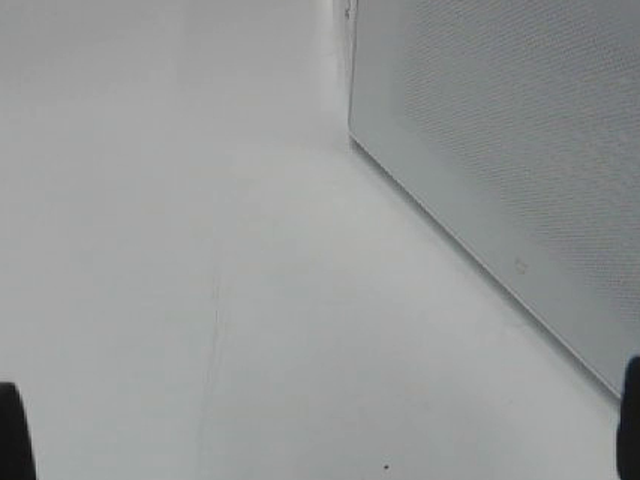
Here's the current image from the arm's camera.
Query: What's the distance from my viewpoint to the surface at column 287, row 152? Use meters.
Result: Approximately 0.485 m.
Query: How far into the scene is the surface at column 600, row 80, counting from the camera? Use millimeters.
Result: Maybe 291 mm.
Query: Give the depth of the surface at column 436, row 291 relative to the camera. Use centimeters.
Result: Roughly 40.7 cm.
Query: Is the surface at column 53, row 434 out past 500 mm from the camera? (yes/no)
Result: No.
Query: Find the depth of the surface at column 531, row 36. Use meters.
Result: Somewhere near 0.315 m.
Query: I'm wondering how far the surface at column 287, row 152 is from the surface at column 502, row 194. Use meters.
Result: Somewhere around 0.164 m.
